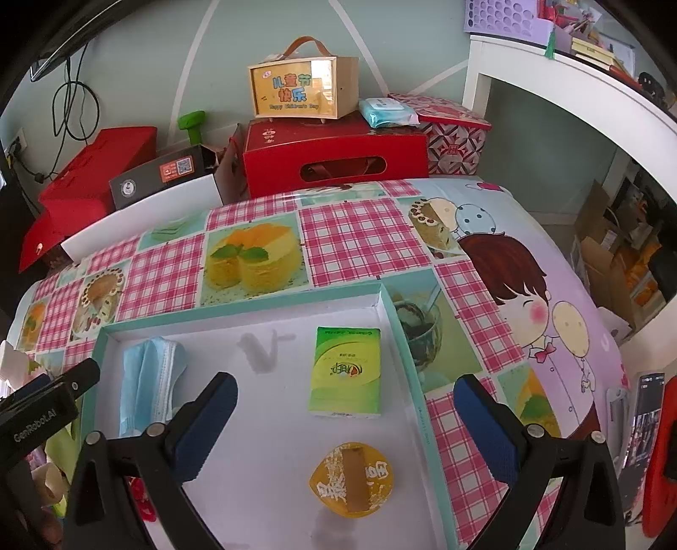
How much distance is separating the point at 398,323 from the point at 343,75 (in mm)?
442

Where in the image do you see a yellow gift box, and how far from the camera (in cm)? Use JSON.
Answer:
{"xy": [303, 87], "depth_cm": 36.1}

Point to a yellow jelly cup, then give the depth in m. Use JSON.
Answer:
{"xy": [351, 480], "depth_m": 0.130}

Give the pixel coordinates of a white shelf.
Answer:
(571, 85)

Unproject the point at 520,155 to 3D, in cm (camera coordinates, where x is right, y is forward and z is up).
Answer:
(64.8, 67.8, 52.3)

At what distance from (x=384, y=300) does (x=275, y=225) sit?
16.6 cm

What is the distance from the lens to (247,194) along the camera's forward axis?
40.6 cm

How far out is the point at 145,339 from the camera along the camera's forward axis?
7.86 inches

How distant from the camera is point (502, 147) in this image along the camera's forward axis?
0.649m

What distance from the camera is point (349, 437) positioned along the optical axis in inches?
6.35

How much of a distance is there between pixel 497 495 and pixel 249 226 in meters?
0.363

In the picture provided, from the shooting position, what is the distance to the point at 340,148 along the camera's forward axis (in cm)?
38.1

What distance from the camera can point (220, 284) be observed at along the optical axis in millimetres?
243

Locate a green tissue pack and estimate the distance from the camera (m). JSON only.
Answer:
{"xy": [346, 372], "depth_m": 0.166}

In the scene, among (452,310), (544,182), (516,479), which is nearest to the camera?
(516,479)

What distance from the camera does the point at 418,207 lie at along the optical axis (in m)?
0.307

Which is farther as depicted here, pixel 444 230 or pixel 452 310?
pixel 444 230

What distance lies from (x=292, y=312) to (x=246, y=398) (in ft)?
0.260

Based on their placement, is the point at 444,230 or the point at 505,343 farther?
the point at 444,230

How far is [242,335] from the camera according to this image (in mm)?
208

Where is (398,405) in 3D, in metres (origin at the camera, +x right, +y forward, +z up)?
(0.040, 0.174, -0.077)

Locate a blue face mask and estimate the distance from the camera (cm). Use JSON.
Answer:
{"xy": [146, 381], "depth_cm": 16.0}
